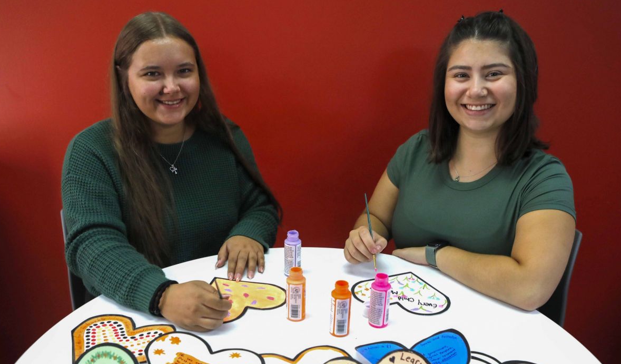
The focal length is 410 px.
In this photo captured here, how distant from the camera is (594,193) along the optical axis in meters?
1.89

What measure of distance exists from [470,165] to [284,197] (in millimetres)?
920

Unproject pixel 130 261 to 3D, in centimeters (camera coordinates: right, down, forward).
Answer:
(-47, 21, 109)

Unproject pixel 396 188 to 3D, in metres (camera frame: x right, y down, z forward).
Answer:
(0.33, 0.02, 1.58)

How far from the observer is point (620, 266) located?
1.97 meters

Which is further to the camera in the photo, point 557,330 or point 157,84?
point 157,84

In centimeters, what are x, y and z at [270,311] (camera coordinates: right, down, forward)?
(-10, 32, 104)

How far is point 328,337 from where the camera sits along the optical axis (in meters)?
0.94

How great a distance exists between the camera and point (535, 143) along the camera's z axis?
1.33 m

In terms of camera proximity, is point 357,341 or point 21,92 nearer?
point 357,341

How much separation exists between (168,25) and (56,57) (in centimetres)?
69

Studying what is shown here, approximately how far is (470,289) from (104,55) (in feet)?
5.38

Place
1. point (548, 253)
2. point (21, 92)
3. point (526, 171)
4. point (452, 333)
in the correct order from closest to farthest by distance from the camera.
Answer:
point (452, 333) → point (548, 253) → point (526, 171) → point (21, 92)

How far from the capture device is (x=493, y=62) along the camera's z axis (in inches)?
49.0

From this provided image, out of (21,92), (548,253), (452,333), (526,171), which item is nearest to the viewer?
(452,333)

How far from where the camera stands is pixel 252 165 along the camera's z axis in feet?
5.35

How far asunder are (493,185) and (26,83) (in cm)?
184

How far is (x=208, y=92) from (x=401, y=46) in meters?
0.84

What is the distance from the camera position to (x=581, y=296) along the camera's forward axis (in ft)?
6.69

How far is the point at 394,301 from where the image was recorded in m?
1.08

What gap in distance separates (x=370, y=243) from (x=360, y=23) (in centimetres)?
102

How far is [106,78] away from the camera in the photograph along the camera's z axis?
168 centimetres

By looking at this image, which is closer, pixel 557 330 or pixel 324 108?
pixel 557 330
